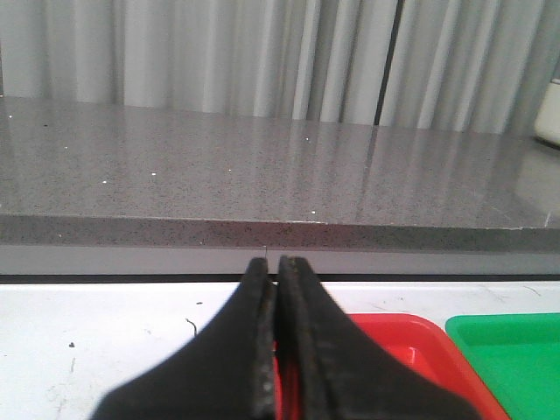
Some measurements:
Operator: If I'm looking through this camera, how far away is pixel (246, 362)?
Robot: Looks like 6.9 centimeters.
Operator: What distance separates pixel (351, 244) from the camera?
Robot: 60.3 centimeters, roughly.
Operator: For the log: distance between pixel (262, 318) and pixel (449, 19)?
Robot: They're about 122.5 centimeters apart.
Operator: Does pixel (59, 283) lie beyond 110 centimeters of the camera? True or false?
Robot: false
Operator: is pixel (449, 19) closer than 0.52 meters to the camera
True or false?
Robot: false
